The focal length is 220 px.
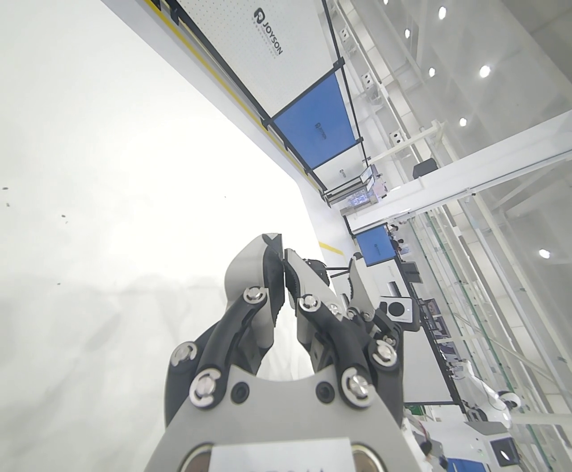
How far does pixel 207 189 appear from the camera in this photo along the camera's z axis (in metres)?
0.294

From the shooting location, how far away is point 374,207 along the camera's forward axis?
4135 millimetres

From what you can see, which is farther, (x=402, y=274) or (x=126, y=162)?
(x=402, y=274)

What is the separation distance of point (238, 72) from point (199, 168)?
7.336 ft

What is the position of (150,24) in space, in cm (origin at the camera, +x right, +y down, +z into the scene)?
(-86.0, -144.4, 125.5)

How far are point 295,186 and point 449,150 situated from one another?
204.61 inches

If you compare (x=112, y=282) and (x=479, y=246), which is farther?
(x=479, y=246)

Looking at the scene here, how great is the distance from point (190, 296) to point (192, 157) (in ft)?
0.666

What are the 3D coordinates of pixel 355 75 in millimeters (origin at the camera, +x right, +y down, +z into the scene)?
(1792, -4403, 5061)

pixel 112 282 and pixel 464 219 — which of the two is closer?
pixel 112 282

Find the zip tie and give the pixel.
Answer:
(336,267)

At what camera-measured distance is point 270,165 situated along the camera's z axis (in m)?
0.550

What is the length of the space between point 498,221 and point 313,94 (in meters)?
4.743

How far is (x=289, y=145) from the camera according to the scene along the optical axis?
108.86 inches

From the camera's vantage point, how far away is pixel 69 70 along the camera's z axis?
0.182 meters

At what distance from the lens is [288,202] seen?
0.569m

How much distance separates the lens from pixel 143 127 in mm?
235

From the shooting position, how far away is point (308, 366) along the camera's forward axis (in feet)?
1.159
